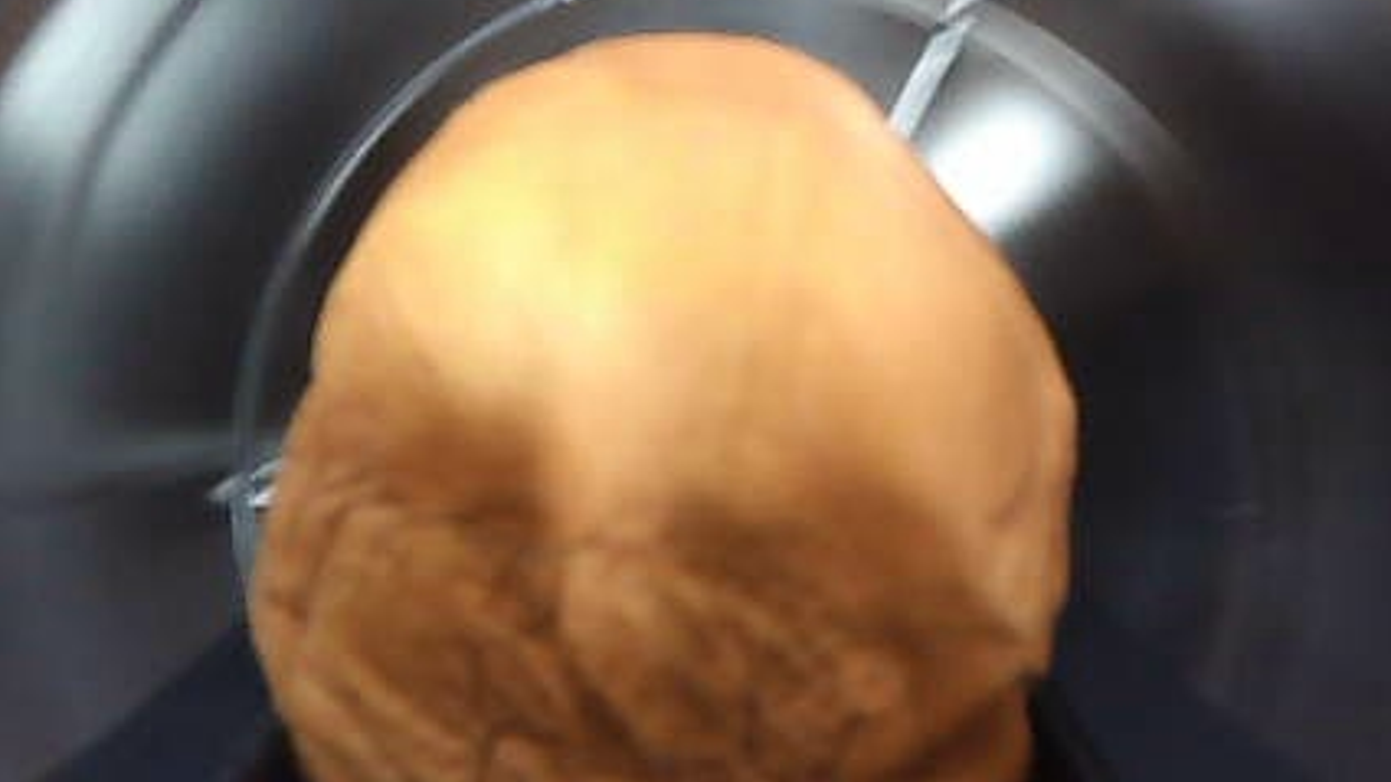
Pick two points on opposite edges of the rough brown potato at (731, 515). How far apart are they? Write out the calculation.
Actual size ≈ 4.6 cm
Endpoints: (273, 515), (1065, 515)
Apparent size = 1065 - 273 = 792 px
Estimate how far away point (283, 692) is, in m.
0.081
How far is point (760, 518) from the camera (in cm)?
7.3
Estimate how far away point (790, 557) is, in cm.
7.3
